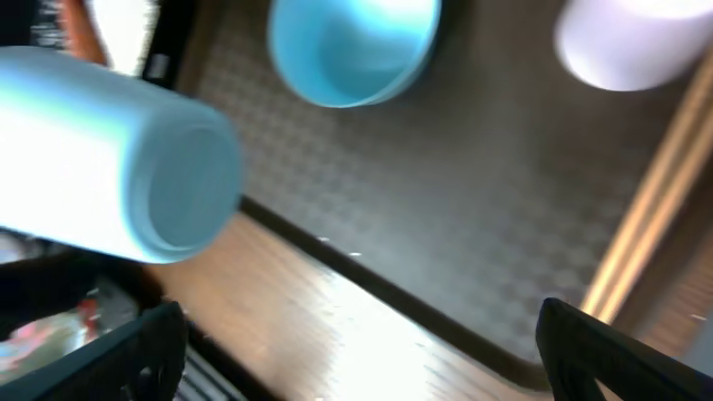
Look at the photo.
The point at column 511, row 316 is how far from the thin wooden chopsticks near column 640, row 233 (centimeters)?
9.3 cm

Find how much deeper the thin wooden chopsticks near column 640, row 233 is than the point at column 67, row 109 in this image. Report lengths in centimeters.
10.8 cm

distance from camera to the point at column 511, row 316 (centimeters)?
24.8 cm

